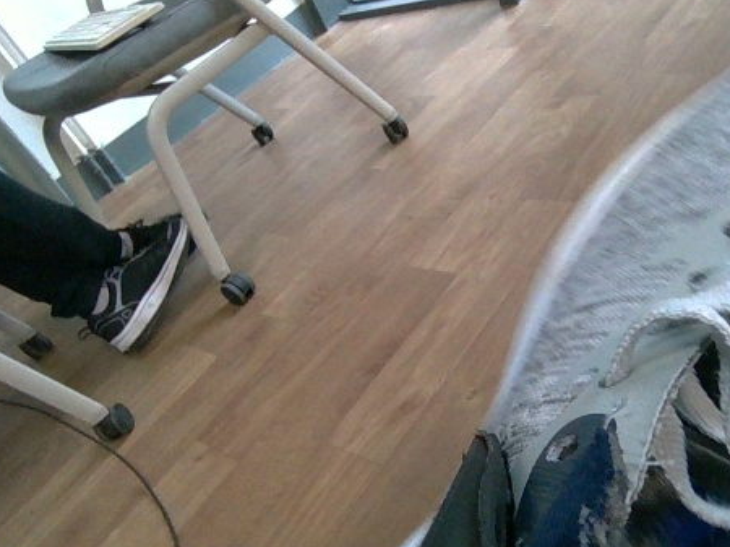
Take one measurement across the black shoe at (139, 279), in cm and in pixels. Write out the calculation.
Real span ~ 11.0 cm
Edges: (113, 268), (168, 292)
Span in pixels = sqrt((168 - 113)**2 + (292 - 268)**2) = 60 px
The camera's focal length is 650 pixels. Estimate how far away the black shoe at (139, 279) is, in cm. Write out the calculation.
Distance from the camera = focal length * real span / span in pixels = 650 * 11.0 / 60 = 119.2 cm
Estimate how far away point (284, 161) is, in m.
1.65
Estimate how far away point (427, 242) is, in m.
1.11
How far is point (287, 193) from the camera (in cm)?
150.1
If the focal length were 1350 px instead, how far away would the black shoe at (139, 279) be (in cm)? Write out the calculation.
Distance from the camera = focal length * real span / span in pixels = 1350 * 11.0 / 60 = 247.5 cm
